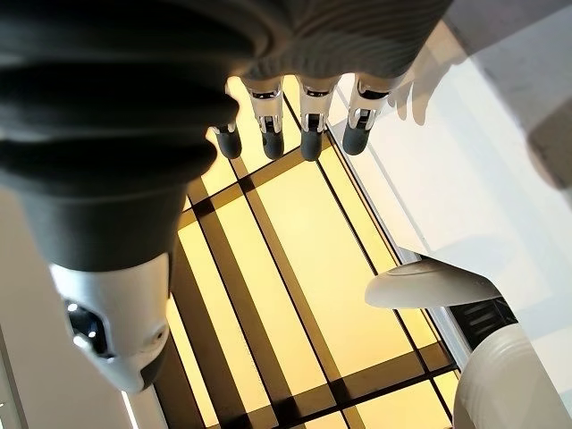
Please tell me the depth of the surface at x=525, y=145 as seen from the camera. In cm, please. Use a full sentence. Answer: The camera sees the surface at x=525, y=145 at a depth of 10.0 cm.
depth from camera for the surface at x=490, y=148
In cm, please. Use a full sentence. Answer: Along the camera's viewing axis, the surface at x=490, y=148 is 11.8 cm out.
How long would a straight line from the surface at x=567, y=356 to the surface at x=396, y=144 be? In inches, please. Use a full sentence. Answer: Going straight from the surface at x=567, y=356 to the surface at x=396, y=144 covers 6.5 in.
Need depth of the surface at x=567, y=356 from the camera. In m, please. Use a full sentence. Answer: From the viewpoint of this photo, the surface at x=567, y=356 is 0.129 m away.
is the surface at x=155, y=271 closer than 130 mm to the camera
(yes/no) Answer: yes
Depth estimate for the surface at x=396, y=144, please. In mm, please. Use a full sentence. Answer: From the lens, the surface at x=396, y=144 is about 227 mm away.
